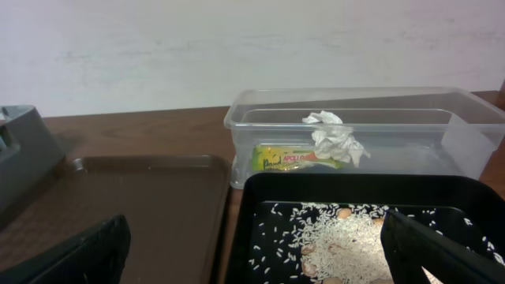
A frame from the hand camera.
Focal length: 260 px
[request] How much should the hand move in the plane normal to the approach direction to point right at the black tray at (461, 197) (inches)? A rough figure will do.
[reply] right: 10 inches, down: 4 inches
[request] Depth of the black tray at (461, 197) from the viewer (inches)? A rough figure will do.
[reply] about 12 inches
